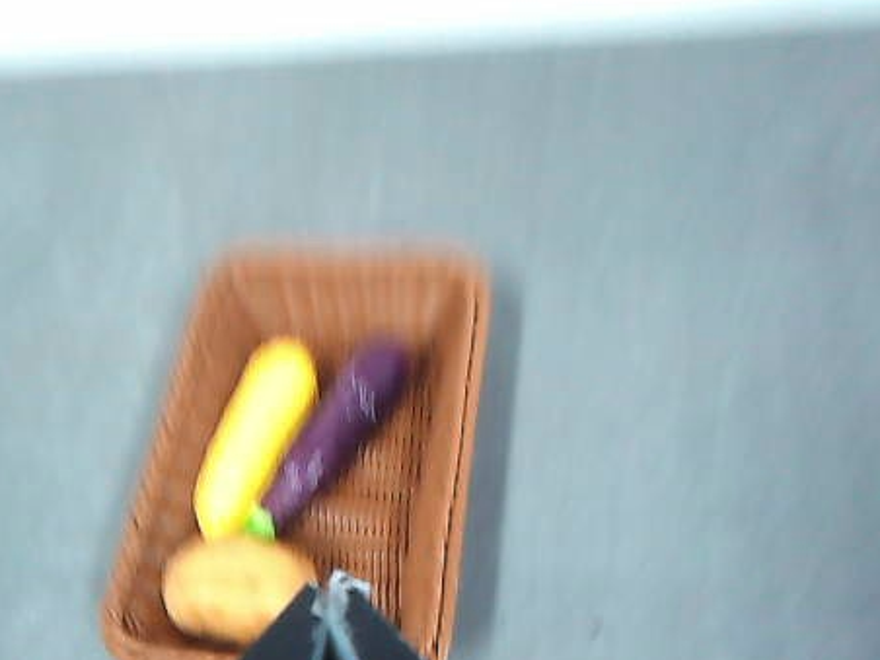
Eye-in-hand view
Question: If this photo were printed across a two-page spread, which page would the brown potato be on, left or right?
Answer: left

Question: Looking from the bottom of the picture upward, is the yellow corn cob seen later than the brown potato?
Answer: yes

